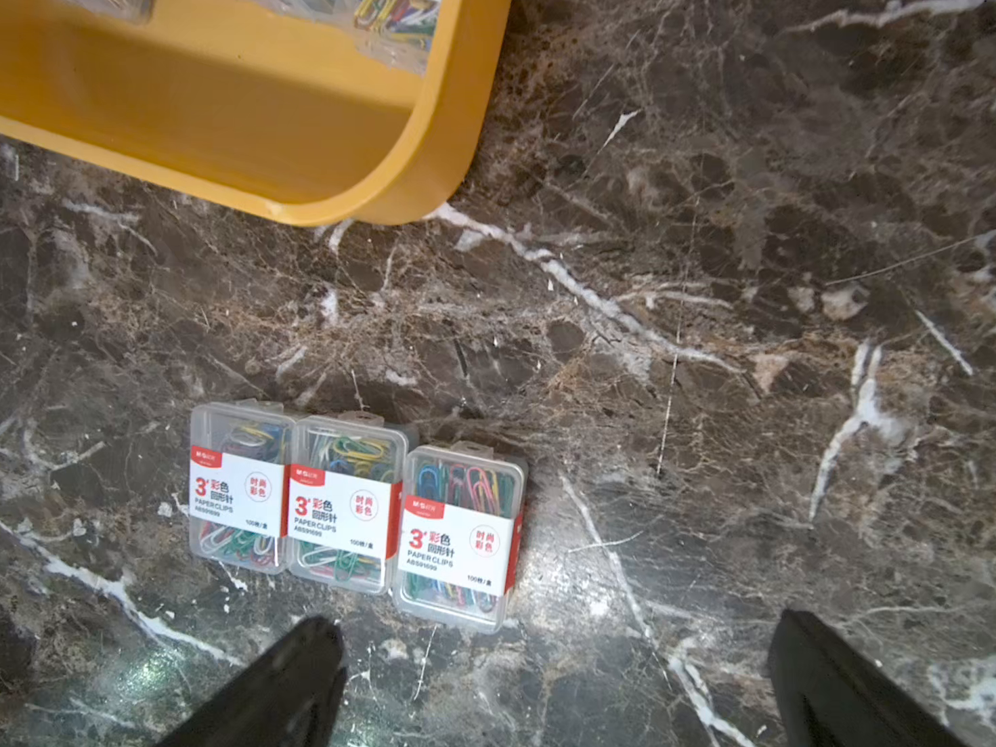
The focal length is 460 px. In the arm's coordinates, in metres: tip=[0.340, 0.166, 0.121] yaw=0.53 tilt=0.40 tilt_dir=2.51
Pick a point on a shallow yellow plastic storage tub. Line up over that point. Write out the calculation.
Shallow yellow plastic storage tub: pixel (227, 100)
Where the gripper would land: (600, 476)
Error right in the picture ≈ -0.174 m
Error up in the picture ≈ 0.158 m
Picture right, in the arm's axes = (cos(yaw), sin(yaw)) = (cos(0.53), sin(0.53)) = (0.863, 0.506)
Picture up, in the arm's axes = (-sin(yaw), cos(yaw)) = (-0.506, 0.863)
Move = error right × picture right + error up × picture up = -0.174 × (0.863, 0.506) + 0.158 × (-0.506, 0.863) = (-0.230, 0.048) m
New position = tip + move = (0.340, 0.166) + (-0.230, 0.048) = (0.110, 0.214) m
Distance to move = √((-0.230)² + 0.048²) = 0.235 m
Lined up already (within 0.02 m)? 0.235 ≥ 0.02, so no
